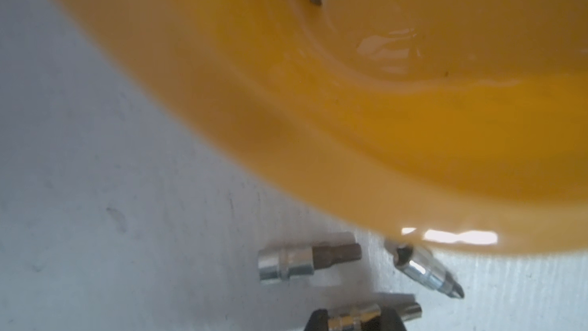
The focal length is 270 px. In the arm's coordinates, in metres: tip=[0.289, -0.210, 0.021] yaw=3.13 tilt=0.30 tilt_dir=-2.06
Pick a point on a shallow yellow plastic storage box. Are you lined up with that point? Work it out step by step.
Shallow yellow plastic storage box: pixel (501, 87)
Where the gripper would land: (330, 301)
Gap right in the image ≈ 0.052 m
Gap up in the image ≈ 0.071 m
Image right, in the arm's axes = (cos(yaw), sin(yaw)) = (cos(3.13), sin(3.13)) = (-1.000, 0.012)
Image up, in the arm's axes = (-sin(yaw), cos(yaw)) = (-0.012, -1.000)
Move = gap right × image right + gap up × image up = 0.052 × (-1.000, 0.012) + 0.071 × (-0.012, -1.000) = (-0.053, -0.070) m
Target = tip + move = (0.289, -0.210) + (-0.053, -0.070) = (0.236, -0.280) m
Length of the move = √((-0.053)² + (-0.070)²) = 0.088 m
Lined up (within 0.02 m)? 0.088 ≥ 0.02, so no
